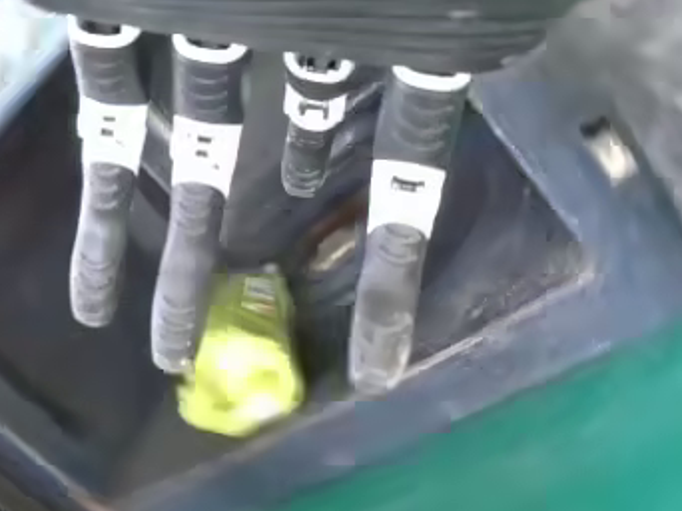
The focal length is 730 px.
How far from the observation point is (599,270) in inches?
10.32

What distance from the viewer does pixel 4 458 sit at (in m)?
0.36

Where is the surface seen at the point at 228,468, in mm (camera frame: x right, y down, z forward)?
(-53, 105, 347)

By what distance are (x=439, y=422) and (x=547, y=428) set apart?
0.05 m

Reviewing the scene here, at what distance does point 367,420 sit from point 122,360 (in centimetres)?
20.9

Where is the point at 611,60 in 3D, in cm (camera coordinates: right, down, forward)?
(7.4, -5.1, 18.7)

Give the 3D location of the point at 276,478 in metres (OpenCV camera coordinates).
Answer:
(-0.030, 0.109, 0.347)

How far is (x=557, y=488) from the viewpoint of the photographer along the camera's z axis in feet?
0.87

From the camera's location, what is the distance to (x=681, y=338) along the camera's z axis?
26.8 cm

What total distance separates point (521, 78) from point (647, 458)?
0.14 metres

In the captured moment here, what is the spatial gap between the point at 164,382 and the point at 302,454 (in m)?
0.15

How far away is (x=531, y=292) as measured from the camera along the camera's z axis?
0.28m

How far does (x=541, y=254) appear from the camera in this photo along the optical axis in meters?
0.29

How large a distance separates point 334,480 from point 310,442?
0.03m

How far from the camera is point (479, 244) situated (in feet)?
1.10

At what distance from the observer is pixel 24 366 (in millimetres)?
393

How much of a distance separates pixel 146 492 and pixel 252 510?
0.06 meters

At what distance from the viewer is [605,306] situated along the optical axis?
27.1 cm
